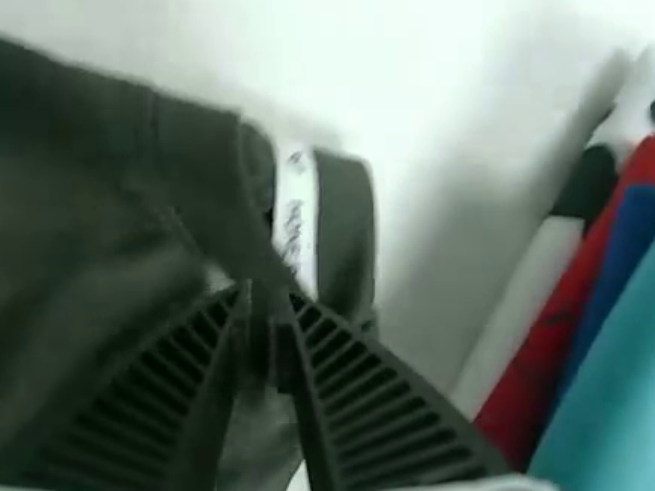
Camera distance of the spot at pixel (456, 88)? (Unit: cm) Number only. -> 17.6
Which of the spot at pixel (351, 176) or the spot at pixel (482, 308) is the shorter distance from the camera? -> spot at pixel (351, 176)
Does the spot at pixel (310, 83) or the spot at pixel (214, 306) sit farther from the camera? -> spot at pixel (310, 83)
How far from the camera would you say the spot at pixel (539, 398) is? (Unit: cm) Number only. -> 15.9
